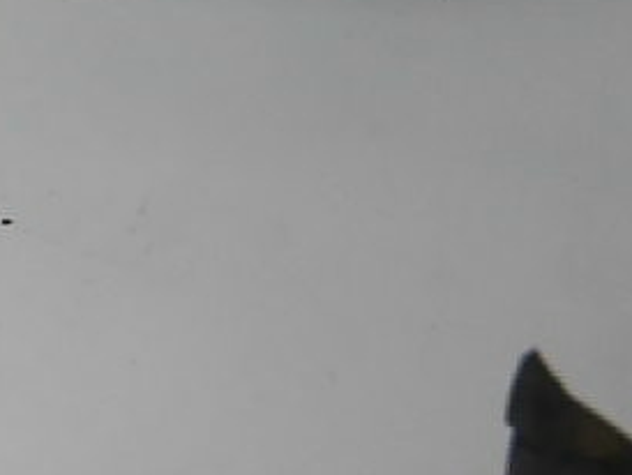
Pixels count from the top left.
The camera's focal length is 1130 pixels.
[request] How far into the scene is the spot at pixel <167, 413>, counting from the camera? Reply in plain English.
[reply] Close to 32.4 centimetres.
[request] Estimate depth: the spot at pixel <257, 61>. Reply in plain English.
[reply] I'd estimate 37.8 centimetres.
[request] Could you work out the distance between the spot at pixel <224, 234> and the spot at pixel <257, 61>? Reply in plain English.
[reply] The distance is about 6.5 centimetres.
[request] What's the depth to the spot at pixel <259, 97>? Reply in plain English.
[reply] The camera is 37.3 centimetres from the spot at pixel <259, 97>.
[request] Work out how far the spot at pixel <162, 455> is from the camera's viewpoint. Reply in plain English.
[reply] The spot at pixel <162, 455> sits about 31.9 centimetres away.
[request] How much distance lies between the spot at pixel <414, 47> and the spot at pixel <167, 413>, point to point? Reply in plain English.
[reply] It comes to 15.4 centimetres.
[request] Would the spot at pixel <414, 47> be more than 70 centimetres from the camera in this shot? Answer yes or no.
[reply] no
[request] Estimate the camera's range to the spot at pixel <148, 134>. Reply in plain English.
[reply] I'd say 35.9 centimetres.
